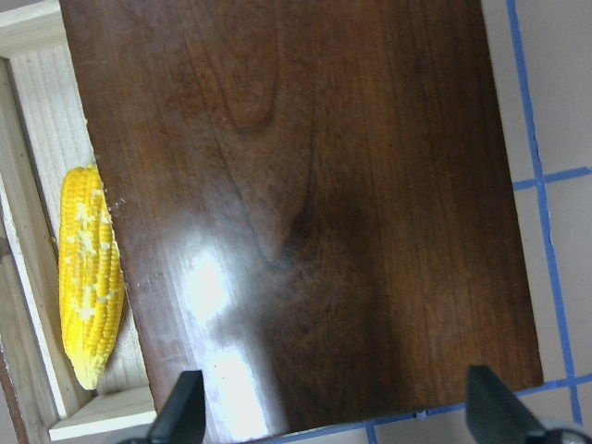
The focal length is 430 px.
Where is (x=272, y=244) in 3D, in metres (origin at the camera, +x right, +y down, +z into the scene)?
(-0.017, 0.014, 0.280)

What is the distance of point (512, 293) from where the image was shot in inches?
11.04

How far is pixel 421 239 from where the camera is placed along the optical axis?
27.8 centimetres

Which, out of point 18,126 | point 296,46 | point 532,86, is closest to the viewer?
point 296,46

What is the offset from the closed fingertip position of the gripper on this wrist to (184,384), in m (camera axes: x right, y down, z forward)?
(-0.048, -0.008, -0.027)

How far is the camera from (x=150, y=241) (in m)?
0.280

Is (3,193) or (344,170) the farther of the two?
(3,193)

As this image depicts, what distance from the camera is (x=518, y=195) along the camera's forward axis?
0.483 metres

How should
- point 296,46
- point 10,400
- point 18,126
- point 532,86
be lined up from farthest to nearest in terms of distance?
point 532,86, point 18,126, point 10,400, point 296,46

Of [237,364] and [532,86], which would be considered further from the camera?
[532,86]

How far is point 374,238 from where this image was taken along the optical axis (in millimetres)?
279

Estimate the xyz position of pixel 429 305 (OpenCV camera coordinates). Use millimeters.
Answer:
(86, 54, 282)

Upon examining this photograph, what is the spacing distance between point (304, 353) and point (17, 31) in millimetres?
320

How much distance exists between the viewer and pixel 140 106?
0.274 meters

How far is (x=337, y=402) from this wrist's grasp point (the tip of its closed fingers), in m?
0.143

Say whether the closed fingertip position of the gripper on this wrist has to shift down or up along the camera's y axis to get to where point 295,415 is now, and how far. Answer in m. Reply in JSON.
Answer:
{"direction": "down", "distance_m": 0.072}

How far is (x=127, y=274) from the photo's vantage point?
0.281 meters

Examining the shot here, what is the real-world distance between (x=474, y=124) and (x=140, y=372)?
0.336 meters

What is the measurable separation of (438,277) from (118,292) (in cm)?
24.5

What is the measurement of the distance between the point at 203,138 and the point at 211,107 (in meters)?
0.020

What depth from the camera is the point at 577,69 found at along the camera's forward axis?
472mm

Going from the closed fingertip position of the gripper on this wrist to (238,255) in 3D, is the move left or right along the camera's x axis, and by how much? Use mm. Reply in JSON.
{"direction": "left", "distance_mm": 52}

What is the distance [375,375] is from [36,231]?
293mm

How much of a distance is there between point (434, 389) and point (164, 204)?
8.53 inches

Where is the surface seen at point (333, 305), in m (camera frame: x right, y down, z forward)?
(0.023, 0.054, 0.282)

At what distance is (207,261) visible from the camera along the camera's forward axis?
11.05 inches

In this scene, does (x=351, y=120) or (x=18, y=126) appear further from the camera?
(x=18, y=126)
